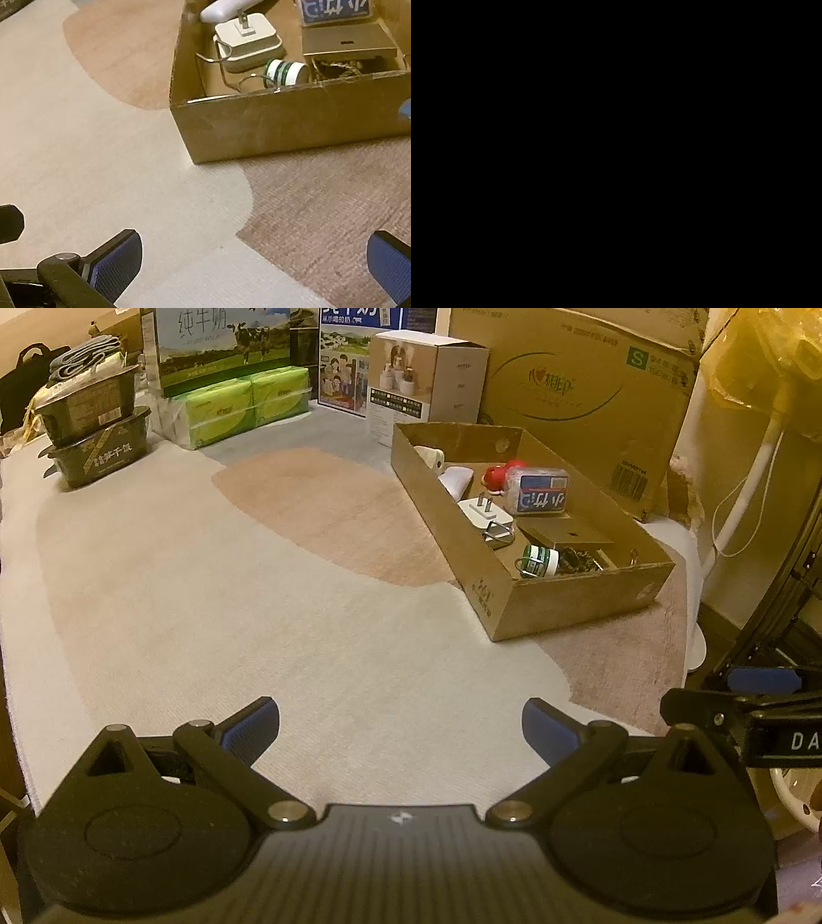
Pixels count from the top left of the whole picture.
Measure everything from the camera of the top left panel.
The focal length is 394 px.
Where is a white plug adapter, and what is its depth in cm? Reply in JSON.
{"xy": [251, 44], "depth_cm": 37.3}
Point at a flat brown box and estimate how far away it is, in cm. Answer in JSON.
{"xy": [351, 41], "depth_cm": 35.3}
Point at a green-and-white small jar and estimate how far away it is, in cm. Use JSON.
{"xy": [286, 74], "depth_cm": 33.1}
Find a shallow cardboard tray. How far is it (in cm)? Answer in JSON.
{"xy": [309, 119], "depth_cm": 28.4}
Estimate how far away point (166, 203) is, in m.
0.29
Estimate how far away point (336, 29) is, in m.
0.39
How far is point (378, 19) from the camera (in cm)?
41.5
